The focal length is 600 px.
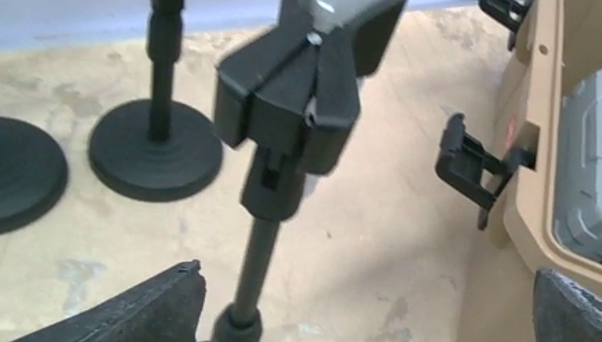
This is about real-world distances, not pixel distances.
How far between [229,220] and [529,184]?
25.5cm

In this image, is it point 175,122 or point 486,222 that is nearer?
point 486,222

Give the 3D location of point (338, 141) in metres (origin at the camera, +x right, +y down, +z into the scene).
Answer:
(0.011, -0.008, 0.166)

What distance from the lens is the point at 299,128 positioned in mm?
164

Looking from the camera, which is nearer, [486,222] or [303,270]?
[486,222]

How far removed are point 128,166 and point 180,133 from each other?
0.188ft

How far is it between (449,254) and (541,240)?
205 mm

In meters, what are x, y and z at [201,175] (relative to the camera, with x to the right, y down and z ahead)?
(-0.081, 0.004, 0.523)

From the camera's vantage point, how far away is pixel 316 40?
0.176 metres

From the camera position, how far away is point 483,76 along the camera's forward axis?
0.734 meters

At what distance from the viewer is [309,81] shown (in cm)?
16.8

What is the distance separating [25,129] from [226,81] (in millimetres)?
408

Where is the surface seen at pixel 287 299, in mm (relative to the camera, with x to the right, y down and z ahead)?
(-9, 101, 475)

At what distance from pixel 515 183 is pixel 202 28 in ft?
1.392

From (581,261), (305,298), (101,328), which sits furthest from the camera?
(305,298)

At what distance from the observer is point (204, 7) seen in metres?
0.683

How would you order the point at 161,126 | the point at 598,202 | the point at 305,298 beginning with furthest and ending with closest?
the point at 161,126 → the point at 305,298 → the point at 598,202

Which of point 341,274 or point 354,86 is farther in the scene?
point 341,274

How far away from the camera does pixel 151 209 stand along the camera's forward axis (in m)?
0.506

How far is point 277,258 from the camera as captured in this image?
49.9 cm

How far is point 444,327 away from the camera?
484 mm

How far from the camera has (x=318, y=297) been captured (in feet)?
1.581

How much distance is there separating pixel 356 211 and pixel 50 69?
1.009 feet
